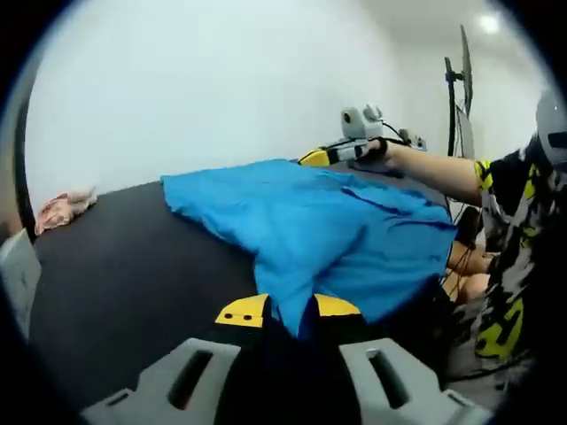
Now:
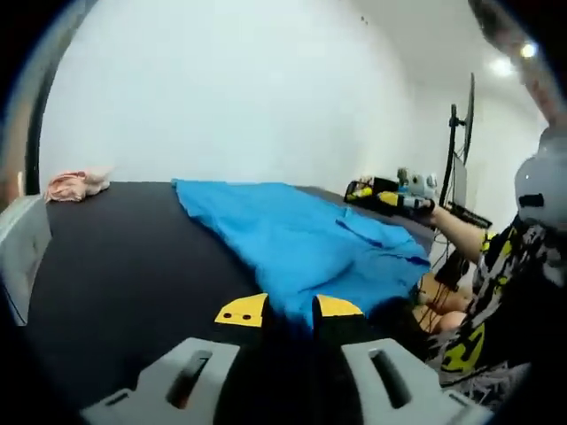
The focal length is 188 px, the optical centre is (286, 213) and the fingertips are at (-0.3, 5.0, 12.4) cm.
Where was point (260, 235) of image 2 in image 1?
[256, 218]
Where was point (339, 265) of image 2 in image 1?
[349, 237]
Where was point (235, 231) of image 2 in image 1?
[227, 218]
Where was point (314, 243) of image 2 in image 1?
[318, 217]
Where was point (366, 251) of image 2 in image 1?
[381, 221]
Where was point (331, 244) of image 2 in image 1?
[337, 217]
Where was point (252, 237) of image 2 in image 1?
[247, 221]
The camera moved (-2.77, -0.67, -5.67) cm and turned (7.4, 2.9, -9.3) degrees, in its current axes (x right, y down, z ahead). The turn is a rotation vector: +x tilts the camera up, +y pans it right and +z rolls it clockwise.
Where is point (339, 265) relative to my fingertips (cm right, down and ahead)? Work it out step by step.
In image 1: (349, 237)
Lens distortion: too large to triangulate
Depth by eye ≈ 22.6 cm
Right of the camera ≈ 6.7 cm
Down from the camera ≈ 6.6 cm
Offset = (right, down, depth) − fingertips = (6.7, 6.6, 22.6) − (-0.3, 5.0, 12.4) = (7.0, 1.6, 10.2) cm
Would the fingertips close on that exact spot? no
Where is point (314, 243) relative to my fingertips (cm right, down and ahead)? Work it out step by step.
In image 1: (318, 217)
Lens distortion: small
With the camera's turn undone = (318, 217) rotated by (-7.4, -2.9, 9.3) degrees = (306, 246)
Parallax in x = 306 − 314 = -8 px, too small to triangulate
Depth by eye ≈ 28.1 cm
Right of the camera = (x − centre x) × depth ÷ focal length = (314 − 286) × 28.1 ÷ 188 = 4.2 cm
Down from the camera = (y − centre y) × depth ÷ focal length = (243 − 213) × 28.1 ÷ 188 = 4.5 cm
Offset = (right, down, depth) − fingertips = (4.2, 4.5, 28.1) − (-0.3, 5.0, 12.4) = (4.5, -0.5, 15.7) cm
Would the fingertips close on that exact spot? no
